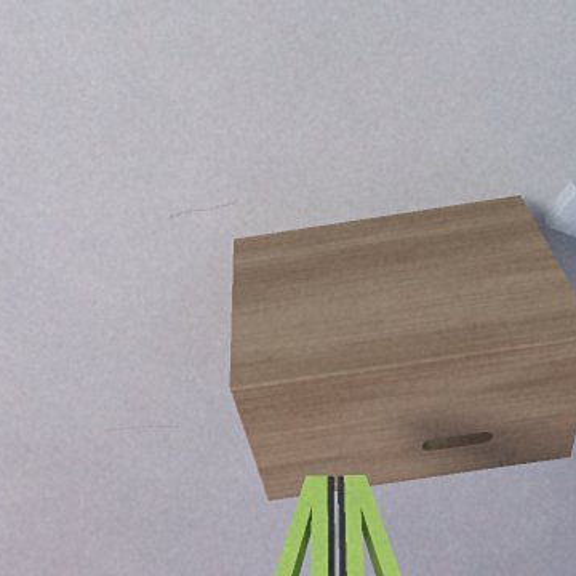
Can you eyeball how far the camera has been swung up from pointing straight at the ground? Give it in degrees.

About 41 degrees.

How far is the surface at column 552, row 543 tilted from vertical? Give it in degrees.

About 90 degrees.

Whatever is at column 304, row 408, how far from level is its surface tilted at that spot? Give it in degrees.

About 0 degrees.

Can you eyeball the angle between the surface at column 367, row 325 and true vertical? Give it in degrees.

About 0 degrees.

